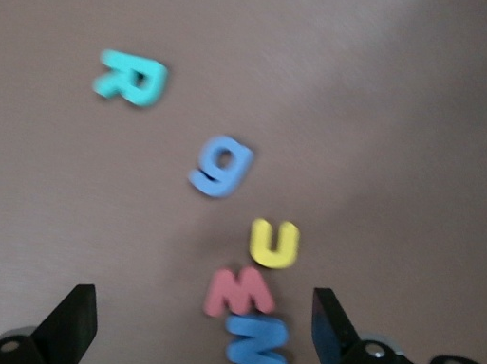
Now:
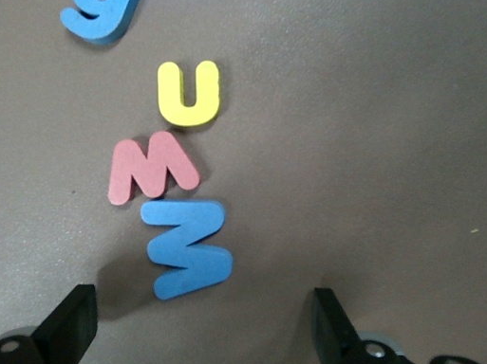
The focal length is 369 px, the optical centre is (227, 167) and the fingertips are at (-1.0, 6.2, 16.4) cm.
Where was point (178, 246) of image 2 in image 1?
[250, 352]
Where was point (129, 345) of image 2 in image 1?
out of view
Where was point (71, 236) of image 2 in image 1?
[169, 330]
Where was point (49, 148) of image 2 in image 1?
[163, 263]
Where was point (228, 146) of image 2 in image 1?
[296, 284]
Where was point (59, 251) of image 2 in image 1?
[157, 340]
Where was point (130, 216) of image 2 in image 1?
[217, 324]
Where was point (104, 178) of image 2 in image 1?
[202, 293]
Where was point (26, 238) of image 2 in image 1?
[132, 326]
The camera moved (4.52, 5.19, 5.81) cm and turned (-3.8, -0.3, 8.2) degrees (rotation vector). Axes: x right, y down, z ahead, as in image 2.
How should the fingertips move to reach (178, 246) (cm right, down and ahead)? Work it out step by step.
Match in image 1: (250, 352)
Lens distortion: small
With the camera's turn undone = (250, 352) rotated by (3.8, 0.3, -8.2) degrees = (275, 317)
Shift in x = 275 − 178 = 97 px
Pixels from centre = 275 − 227 = 48 px
Depth = (focal length × move right − pixels from centre × move ahead) / shift = (369 × 4.52 − 48 × 5.81) / 97 = (1667.88 − 278.88) / 97 = 1389 / 97 = 14.3 cm
Right of the camera = (x − centre x) × depth / focal length = (178 − 227) × 14.3 / 369 = -1.9 cm
Down from the camera = (y − centre y) × depth / focal length = (246 − 167) × 14.3 / 369 = 3.1 cm
From the fingertips = (right, down, depth) − fingertips = (-1.9, 3.1, 14.3) − (-1.0, 6.2, 16.4) = (-0.9, -3.1, -2.1) cm
Between the fingers? no
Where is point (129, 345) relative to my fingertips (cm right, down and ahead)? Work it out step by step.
Match in image 1: out of view, so can't triangulate
Depth by eye ≈ 15.0 cm
Right of the camera = (x − centre x) × depth / focal length = (129 − 227) × 15.0 / 369 = -4.0 cm
Down from the camera = (y − centre y) × depth / focal length = (345 − 167) × 15.0 / 369 = 7.2 cm
From the fingertips = (right, down, depth) − fingertips = (-4.0, 7.2, 15.0) − (-1.0, 6.2, 16.4) = (-3.0, 1.0, -1.4) cm
Between the fingers? maybe
